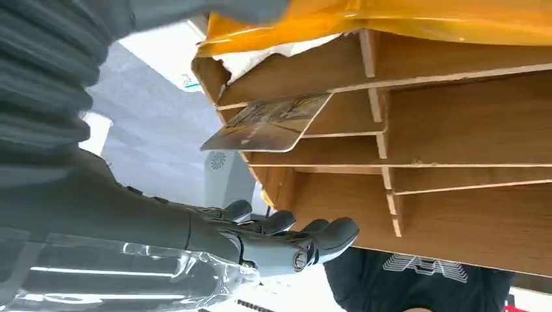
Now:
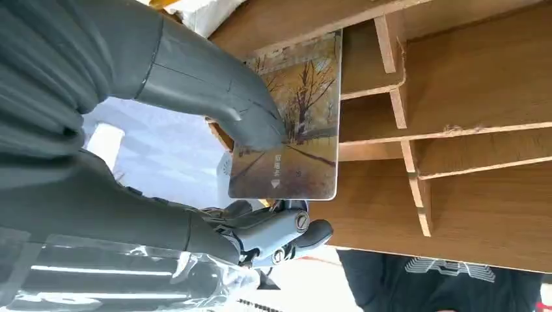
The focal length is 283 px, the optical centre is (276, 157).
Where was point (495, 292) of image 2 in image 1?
[467, 292]
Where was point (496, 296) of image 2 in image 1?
[468, 295]
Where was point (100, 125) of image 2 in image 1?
[89, 114]
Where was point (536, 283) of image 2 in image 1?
[505, 285]
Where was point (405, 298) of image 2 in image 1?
[381, 294]
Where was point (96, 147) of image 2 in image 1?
hidden
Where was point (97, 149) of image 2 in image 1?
hidden
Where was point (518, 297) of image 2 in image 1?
[487, 297]
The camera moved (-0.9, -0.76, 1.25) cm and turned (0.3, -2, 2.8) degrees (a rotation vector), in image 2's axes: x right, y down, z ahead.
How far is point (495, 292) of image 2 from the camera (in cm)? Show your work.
Same point in image 1: (467, 292)
Lens distortion: small
Without the rotation = (467, 292) rotated by (-0.3, 2, -2.8) degrees = (489, 287)
Shift in x = 489 - 495 = -6 px, too small to triangulate
Depth by eye ≈ 75.6 cm
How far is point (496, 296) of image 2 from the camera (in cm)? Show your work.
Same point in image 1: (468, 295)
Lens distortion: small
Without the rotation = (468, 295) rotated by (-0.3, 2, -2.8) degrees = (490, 290)
Shift in x = 490 - 496 = -6 px, too small to triangulate
Depth by eye ≈ 75.4 cm
